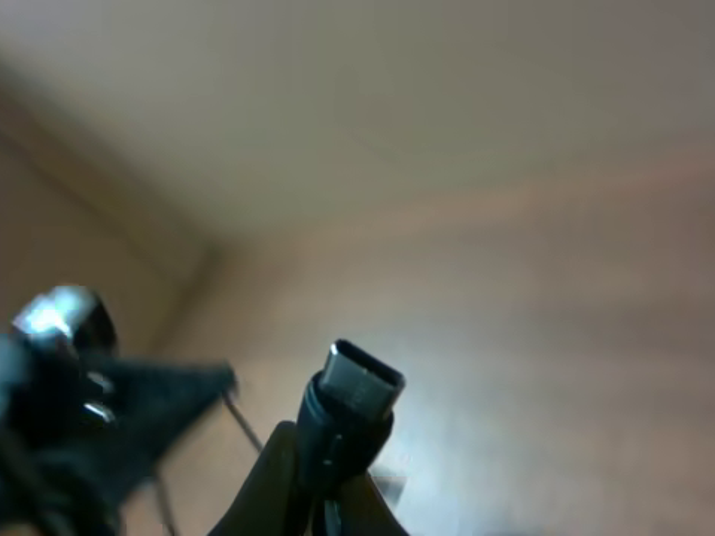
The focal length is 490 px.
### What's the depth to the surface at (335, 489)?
6.6 cm.

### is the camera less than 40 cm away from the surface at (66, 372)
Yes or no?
Yes.

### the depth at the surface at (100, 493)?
20.0 cm.

